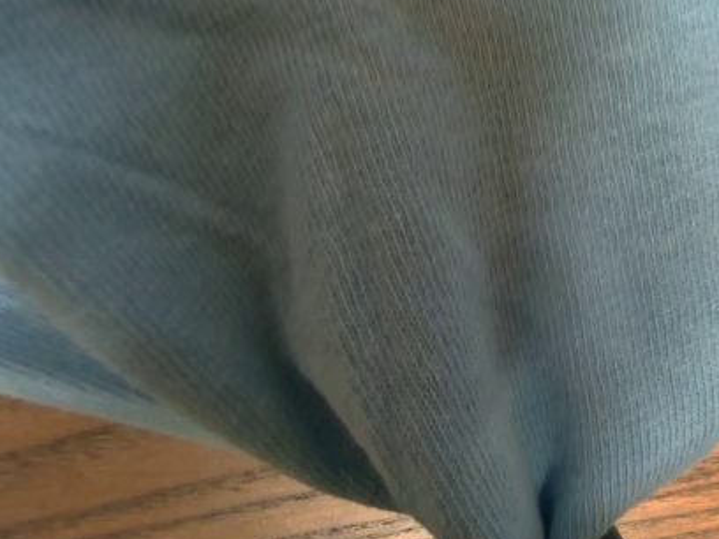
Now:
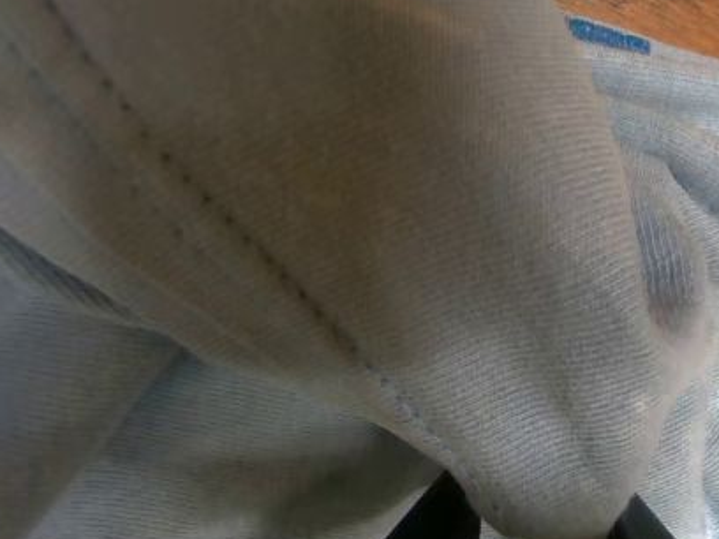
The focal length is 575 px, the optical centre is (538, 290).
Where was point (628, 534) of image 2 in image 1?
on the gripper
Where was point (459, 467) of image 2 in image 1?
moved
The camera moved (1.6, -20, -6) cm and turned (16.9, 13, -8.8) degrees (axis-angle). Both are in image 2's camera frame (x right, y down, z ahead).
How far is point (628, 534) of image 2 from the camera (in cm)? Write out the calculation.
Match in image 1: it moves with the camera, so can't triangulate
Estimated depth ≈ 6.9 cm
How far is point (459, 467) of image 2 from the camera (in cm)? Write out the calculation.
Match in image 1: it moved, so can't triangulate
Estimated depth ≈ 8.4 cm
